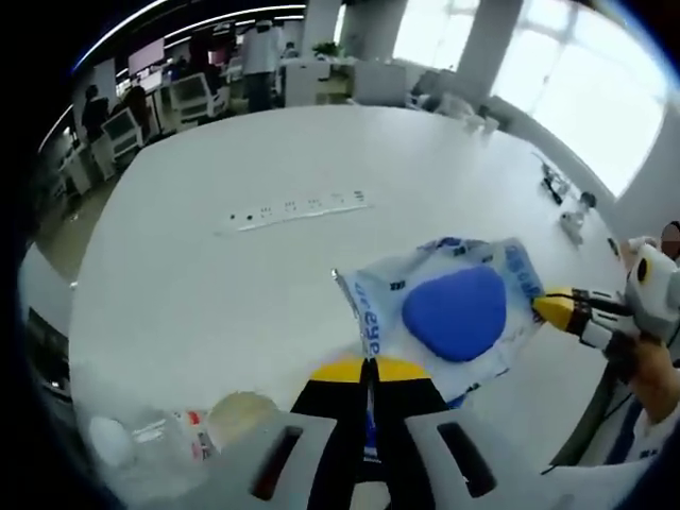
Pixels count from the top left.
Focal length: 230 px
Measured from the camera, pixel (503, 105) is 1.60 m away.
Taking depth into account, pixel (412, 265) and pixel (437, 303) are 0.04 m apart.
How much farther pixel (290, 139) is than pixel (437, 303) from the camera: 0.35 m.
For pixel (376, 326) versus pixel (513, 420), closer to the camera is pixel (376, 326).
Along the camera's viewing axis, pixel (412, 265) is 0.18 m out.
